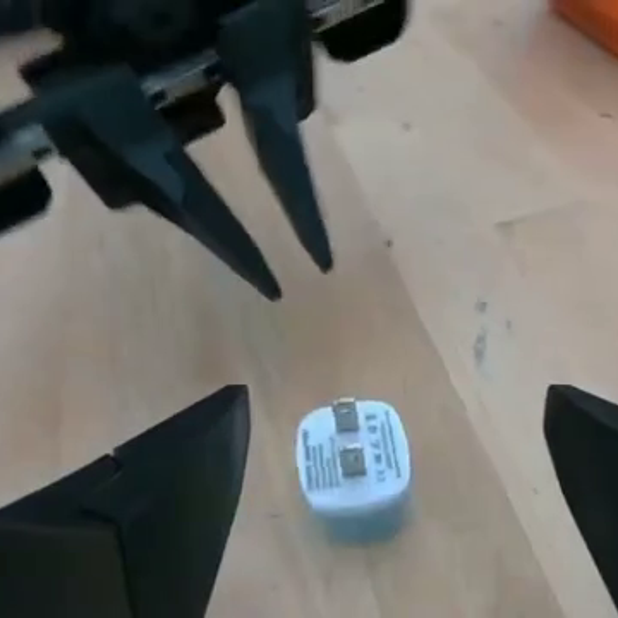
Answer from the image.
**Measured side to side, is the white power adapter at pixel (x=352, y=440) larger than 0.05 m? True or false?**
False.

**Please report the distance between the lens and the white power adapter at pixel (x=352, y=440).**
About 148 mm.

